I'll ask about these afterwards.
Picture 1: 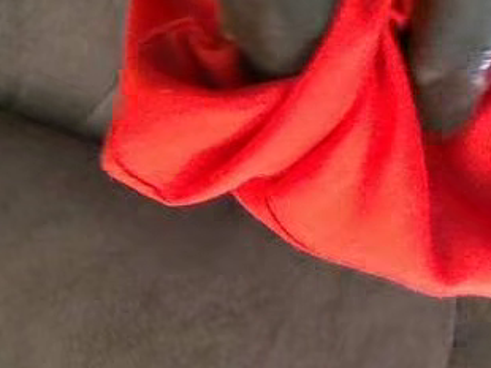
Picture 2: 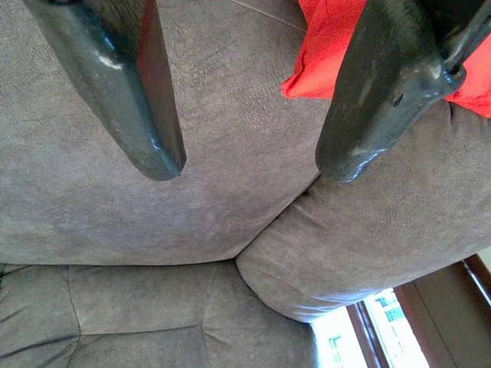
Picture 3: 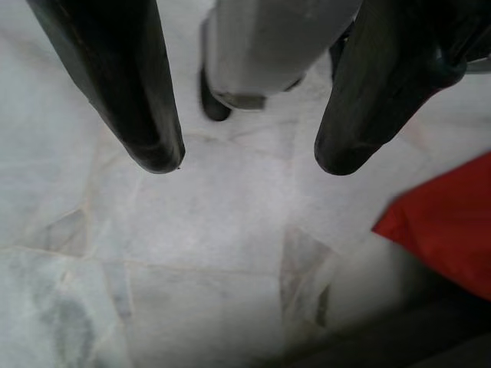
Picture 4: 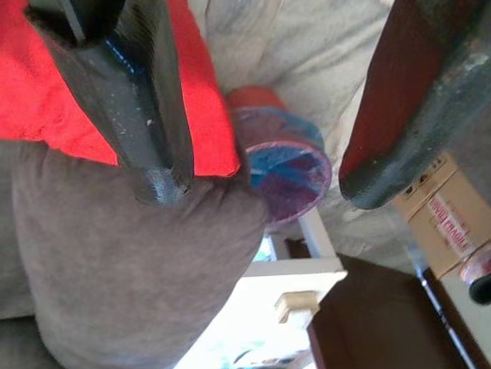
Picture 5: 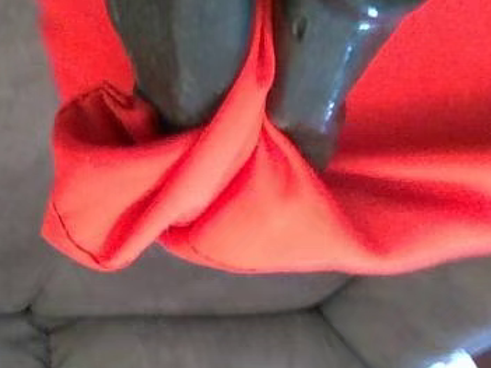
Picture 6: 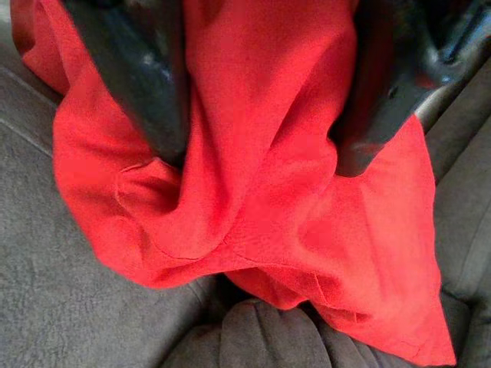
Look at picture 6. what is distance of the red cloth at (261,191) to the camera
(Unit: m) ~0.08 metres.
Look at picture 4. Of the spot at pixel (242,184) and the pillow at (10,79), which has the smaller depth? The pillow at (10,79).
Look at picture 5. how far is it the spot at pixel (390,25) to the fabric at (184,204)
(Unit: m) ~0.04 metres.
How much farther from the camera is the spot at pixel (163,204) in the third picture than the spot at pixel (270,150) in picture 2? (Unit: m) 0.24 metres.
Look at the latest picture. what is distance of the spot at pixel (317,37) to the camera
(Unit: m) ~0.06 metres.
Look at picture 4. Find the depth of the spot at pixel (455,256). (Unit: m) ~0.84 metres.
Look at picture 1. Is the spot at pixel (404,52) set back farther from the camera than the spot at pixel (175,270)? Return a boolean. False
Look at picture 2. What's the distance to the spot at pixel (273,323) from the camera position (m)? ~0.66 metres.
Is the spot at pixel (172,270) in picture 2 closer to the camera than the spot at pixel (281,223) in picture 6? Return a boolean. False
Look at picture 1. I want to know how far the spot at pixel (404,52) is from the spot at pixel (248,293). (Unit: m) ~0.44 metres.
